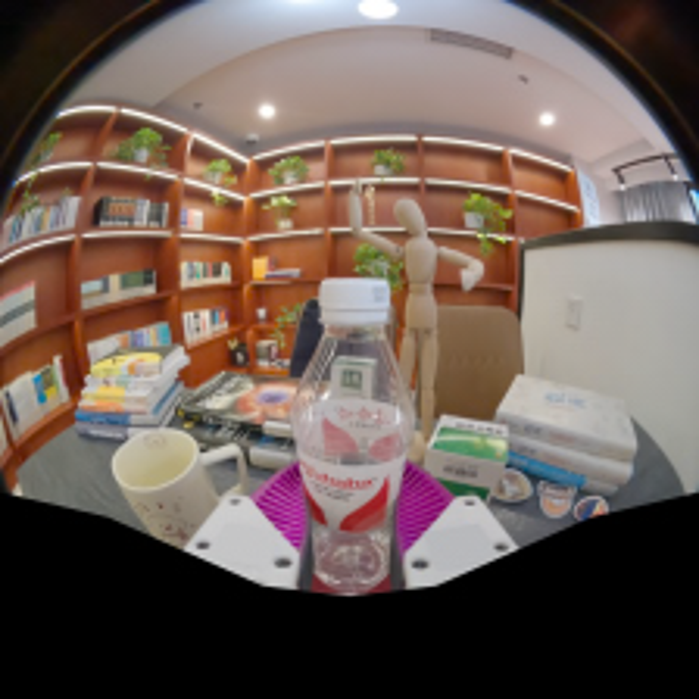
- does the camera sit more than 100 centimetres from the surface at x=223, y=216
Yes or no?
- Yes.
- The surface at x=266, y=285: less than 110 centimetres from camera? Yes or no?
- No.
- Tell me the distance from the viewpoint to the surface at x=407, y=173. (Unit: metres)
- 1.968 metres.
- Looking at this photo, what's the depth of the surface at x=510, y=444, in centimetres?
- 29.5 centimetres.
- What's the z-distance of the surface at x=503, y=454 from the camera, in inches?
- 9.0 inches.
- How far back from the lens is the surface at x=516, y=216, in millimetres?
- 1718 millimetres.
